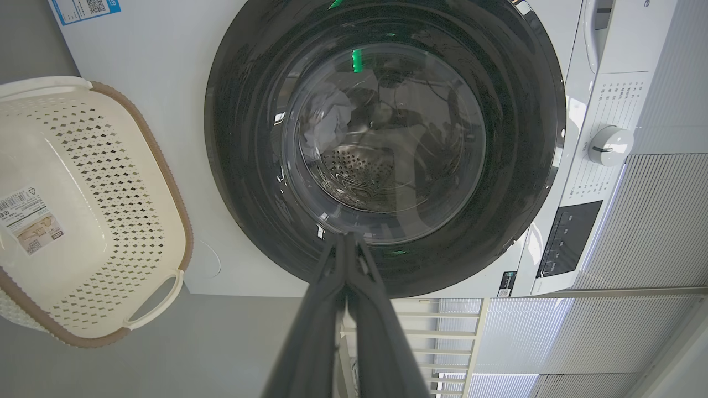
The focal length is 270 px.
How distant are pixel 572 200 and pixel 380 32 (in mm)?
354

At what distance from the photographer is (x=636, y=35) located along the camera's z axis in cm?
28.1

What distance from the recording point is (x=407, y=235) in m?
0.44

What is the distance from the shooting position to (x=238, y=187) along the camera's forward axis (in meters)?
0.38

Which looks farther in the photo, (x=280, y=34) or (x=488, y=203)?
(x=488, y=203)

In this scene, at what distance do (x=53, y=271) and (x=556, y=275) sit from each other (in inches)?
29.31

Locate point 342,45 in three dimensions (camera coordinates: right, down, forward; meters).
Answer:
(-0.010, -0.180, 0.324)

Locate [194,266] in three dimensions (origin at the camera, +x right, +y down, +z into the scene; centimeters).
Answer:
(-30.7, 14.5, 53.0)

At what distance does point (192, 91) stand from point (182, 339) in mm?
518

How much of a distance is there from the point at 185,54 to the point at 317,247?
0.32m

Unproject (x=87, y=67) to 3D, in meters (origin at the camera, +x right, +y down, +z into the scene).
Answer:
(-0.372, -0.179, 0.364)

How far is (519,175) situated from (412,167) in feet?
0.47

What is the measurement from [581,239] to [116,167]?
2.331 feet

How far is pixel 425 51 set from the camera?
322 millimetres

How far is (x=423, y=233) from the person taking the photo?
422 millimetres

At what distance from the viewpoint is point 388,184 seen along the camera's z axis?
43.5cm

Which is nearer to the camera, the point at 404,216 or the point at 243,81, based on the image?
the point at 243,81

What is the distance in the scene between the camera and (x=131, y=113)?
1.131ft

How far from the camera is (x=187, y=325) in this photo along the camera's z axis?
58.6 cm

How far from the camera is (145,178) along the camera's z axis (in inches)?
15.66
